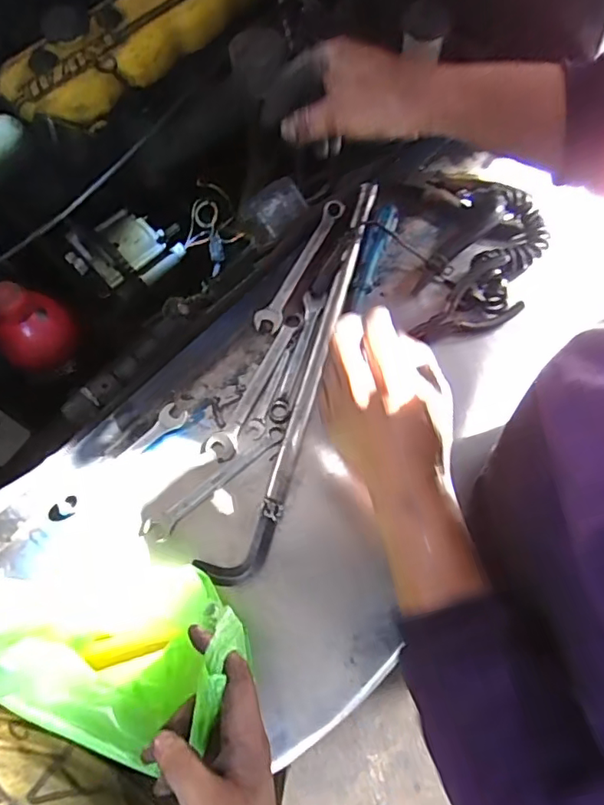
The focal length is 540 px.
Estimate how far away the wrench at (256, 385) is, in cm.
54.0
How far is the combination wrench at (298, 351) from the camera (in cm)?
55.3
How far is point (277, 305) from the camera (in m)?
0.574
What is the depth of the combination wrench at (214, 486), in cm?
50.9
